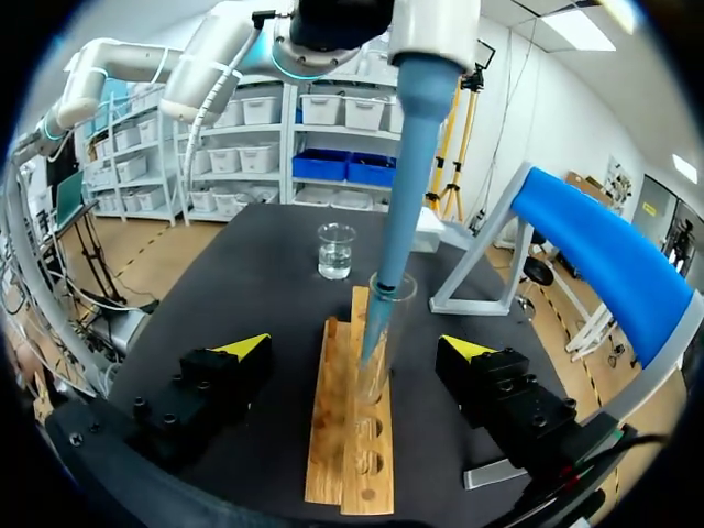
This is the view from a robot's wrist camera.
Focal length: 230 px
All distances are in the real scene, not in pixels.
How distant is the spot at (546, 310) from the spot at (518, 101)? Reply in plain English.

I get 2.17 m.

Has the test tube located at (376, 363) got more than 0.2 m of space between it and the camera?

No.

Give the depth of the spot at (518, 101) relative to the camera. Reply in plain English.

About 1.63 m.

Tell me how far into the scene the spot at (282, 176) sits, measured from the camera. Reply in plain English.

Approximately 1.74 m.

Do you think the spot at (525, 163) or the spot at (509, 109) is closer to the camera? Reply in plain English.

Should be the spot at (525, 163).

